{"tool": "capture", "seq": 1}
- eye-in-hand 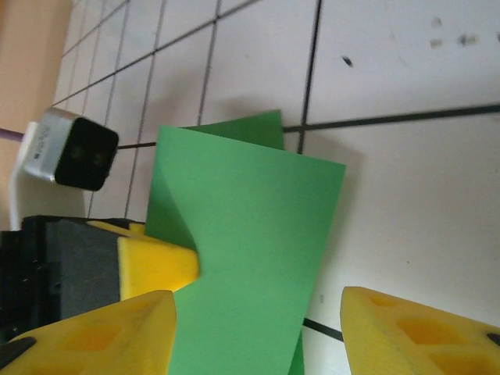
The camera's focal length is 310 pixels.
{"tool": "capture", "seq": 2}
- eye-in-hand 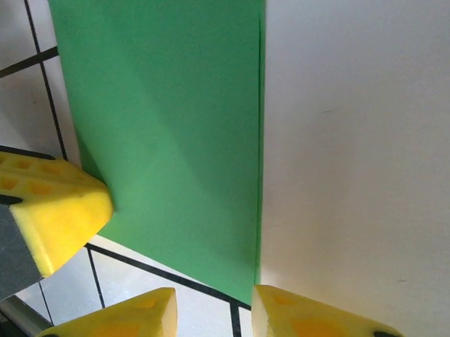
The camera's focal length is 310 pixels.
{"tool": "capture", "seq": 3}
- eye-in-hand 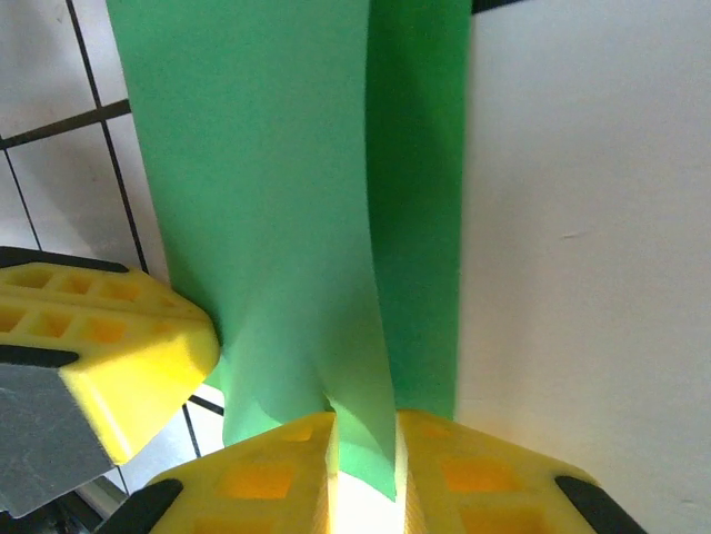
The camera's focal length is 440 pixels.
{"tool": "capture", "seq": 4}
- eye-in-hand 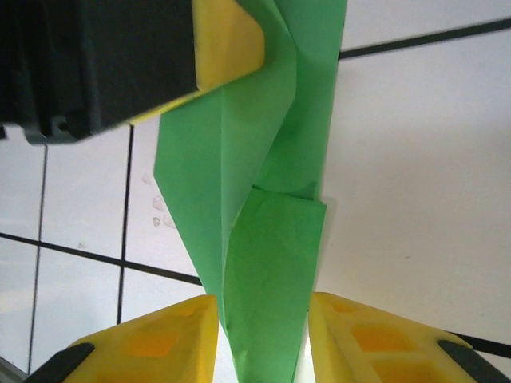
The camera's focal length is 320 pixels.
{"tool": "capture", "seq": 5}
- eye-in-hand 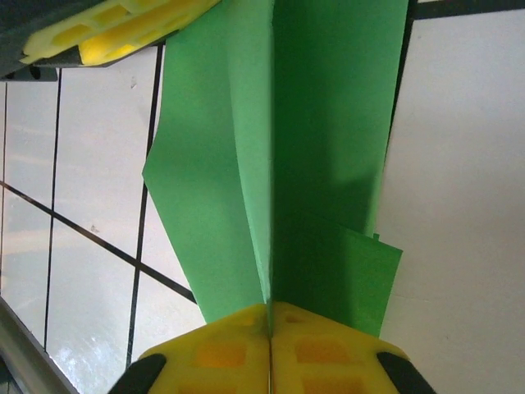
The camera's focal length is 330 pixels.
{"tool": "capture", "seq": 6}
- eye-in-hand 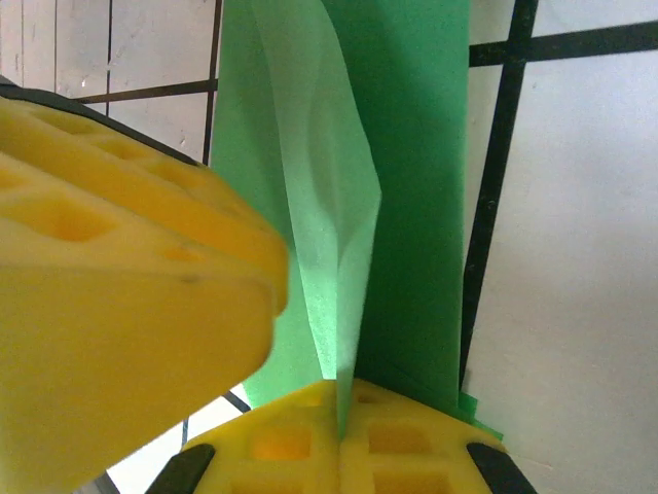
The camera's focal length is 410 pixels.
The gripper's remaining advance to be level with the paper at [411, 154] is one centimetre.
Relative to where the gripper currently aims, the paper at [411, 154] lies one centimetre to the right and five centimetres up.
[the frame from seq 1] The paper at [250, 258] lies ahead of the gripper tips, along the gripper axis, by five centimetres.
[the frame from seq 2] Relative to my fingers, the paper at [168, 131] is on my left.
